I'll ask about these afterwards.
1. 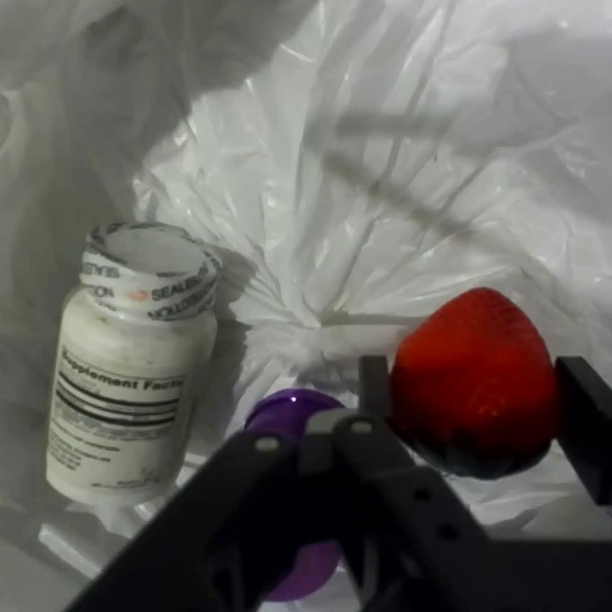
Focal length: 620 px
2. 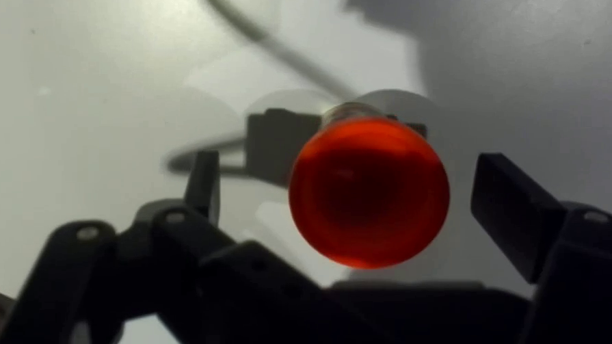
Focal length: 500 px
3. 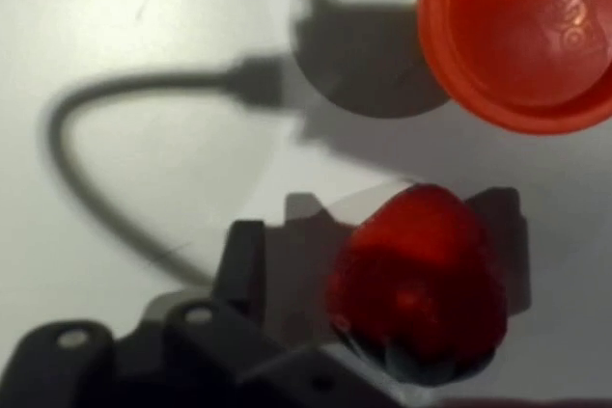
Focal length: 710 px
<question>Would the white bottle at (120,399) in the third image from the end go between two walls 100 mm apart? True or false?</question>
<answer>true</answer>
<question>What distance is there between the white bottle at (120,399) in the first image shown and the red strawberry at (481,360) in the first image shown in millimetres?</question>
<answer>104</answer>
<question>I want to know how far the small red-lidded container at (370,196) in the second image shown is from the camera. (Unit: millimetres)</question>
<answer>165</answer>
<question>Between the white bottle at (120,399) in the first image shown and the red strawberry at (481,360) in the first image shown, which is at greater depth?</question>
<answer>white bottle</answer>
